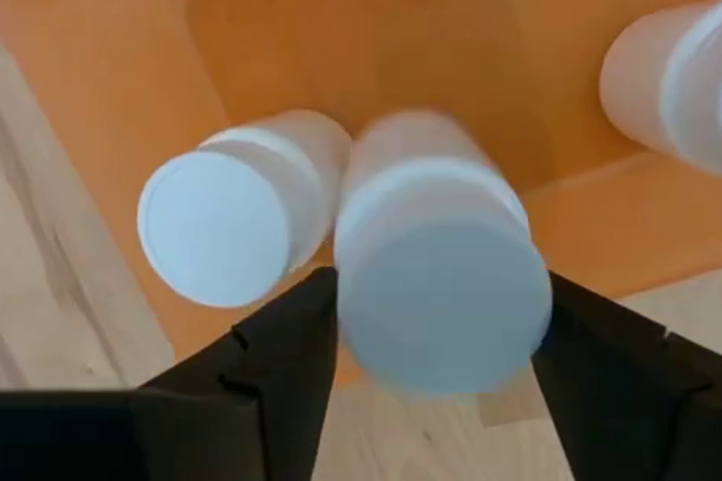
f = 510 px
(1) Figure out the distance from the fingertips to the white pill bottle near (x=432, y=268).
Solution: about 28 millimeters
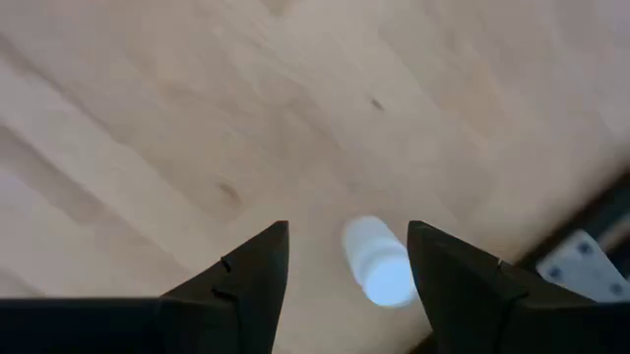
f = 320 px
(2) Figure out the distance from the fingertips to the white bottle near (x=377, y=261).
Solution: about 93 millimeters
